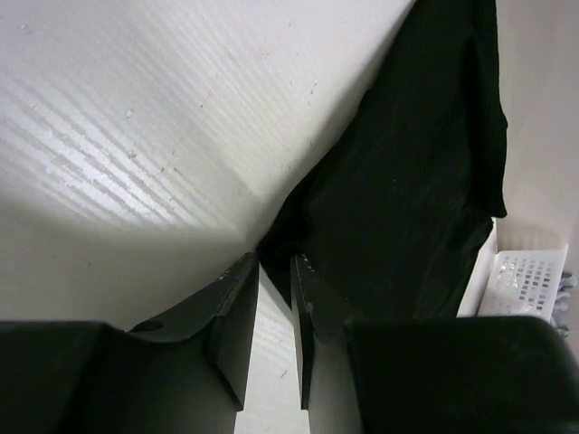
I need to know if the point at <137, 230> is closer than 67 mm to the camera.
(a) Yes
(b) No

(b) No

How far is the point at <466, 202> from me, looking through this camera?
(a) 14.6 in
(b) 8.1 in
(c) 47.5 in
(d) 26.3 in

(a) 14.6 in

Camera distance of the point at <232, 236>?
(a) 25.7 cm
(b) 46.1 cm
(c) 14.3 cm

(c) 14.3 cm

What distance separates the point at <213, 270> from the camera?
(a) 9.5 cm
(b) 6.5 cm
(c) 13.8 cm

(c) 13.8 cm

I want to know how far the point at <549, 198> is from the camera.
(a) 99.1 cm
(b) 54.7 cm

(b) 54.7 cm

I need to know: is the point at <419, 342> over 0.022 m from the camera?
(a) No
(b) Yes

(b) Yes

